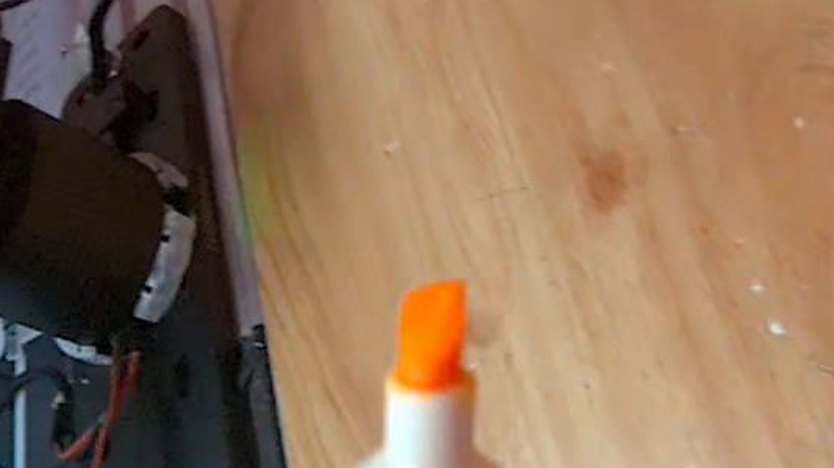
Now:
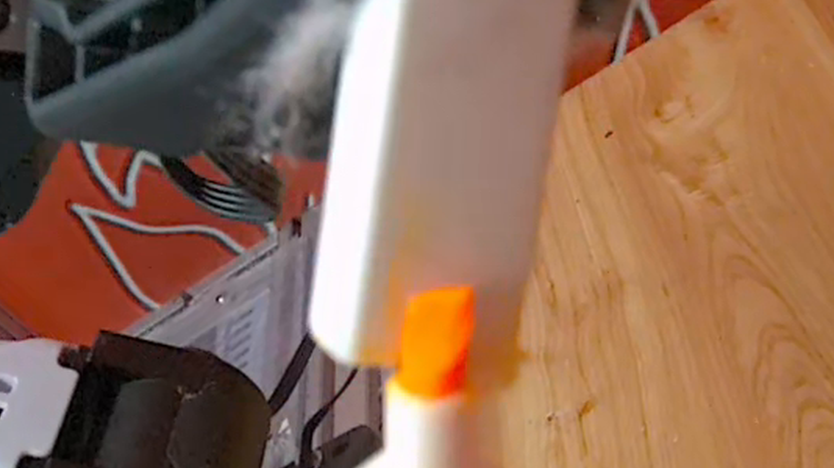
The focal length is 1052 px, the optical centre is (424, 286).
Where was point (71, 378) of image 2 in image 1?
out of view
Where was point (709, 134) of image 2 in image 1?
out of view
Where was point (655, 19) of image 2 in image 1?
out of view
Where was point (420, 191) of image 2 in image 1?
moved
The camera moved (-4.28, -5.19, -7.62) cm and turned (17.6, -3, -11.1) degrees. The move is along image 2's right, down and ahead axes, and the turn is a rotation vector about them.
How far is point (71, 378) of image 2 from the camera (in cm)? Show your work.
In image 1: out of view, so can't triangulate
Depth ≈ 35.9 cm
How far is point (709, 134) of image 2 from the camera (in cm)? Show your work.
In image 1: out of view, so can't triangulate
Depth ≈ 50.0 cm
